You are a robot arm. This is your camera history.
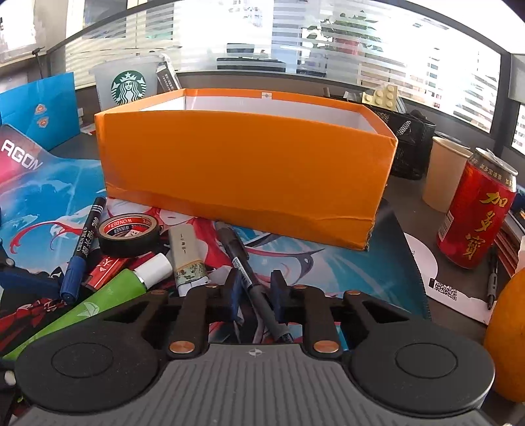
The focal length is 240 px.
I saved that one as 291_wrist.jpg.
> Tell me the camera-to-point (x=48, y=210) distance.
~23.7 centimetres
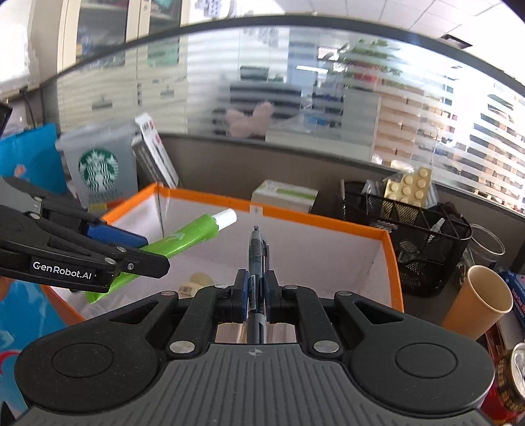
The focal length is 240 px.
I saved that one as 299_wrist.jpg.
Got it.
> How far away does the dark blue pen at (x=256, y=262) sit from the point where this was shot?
~13.4 centimetres
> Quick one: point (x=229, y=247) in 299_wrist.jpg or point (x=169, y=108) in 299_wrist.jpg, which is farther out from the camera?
Point (x=169, y=108) in 299_wrist.jpg
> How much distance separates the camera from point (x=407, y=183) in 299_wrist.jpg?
~31.4 centimetres
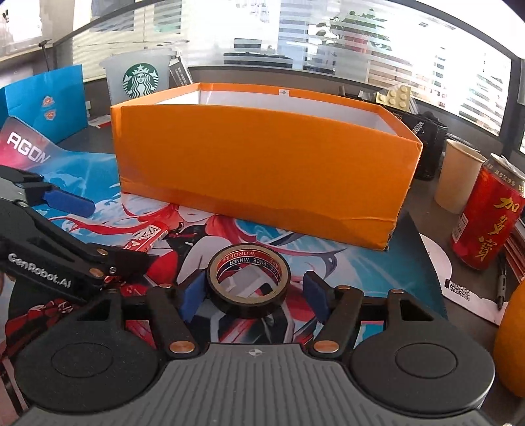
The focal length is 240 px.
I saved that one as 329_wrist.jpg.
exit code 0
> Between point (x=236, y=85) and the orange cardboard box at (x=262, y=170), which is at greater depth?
Point (x=236, y=85)
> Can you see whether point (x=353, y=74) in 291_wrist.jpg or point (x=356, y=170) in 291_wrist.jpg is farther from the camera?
Point (x=353, y=74) in 291_wrist.jpg
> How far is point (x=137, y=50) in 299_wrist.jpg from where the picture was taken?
~39.5 centimetres
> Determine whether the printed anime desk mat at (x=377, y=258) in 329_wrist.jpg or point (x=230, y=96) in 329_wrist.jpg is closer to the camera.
The printed anime desk mat at (x=377, y=258) in 329_wrist.jpg
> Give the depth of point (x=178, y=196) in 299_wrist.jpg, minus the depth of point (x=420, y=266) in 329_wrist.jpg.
10.9 centimetres
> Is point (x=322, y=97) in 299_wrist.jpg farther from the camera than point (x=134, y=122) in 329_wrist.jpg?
Yes
